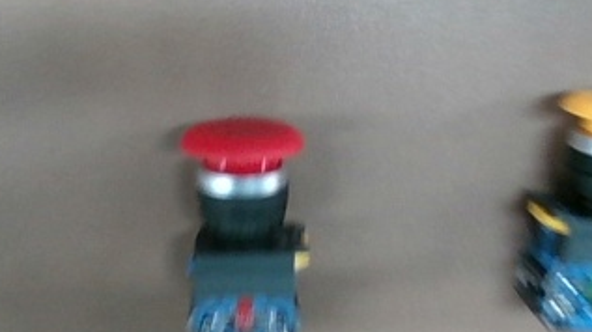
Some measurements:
Prompt: What's the physical length of the red-capped button at column 239, row 146? Use centimetres.
Response: Best guess, 3.7 cm.

Prompt: From the camera, how far is the red-capped button at column 239, row 146? Use centimetres.
Response: About 22.0 cm.

